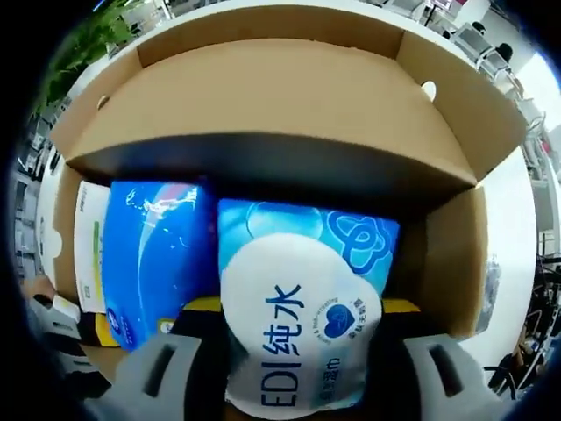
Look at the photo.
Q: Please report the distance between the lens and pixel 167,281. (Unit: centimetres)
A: 7.2 centimetres.
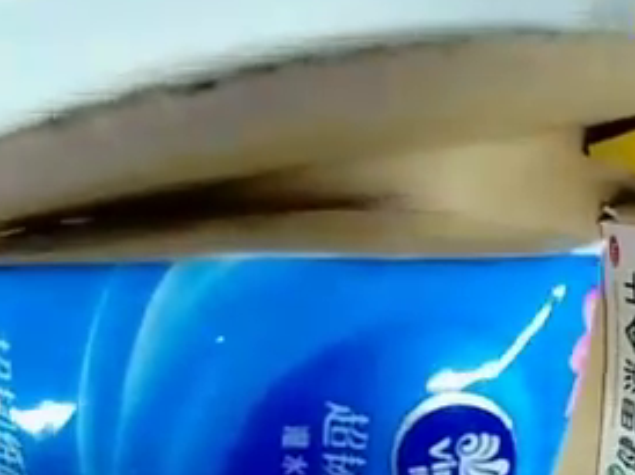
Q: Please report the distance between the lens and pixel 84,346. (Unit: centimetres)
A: 5.2 centimetres.
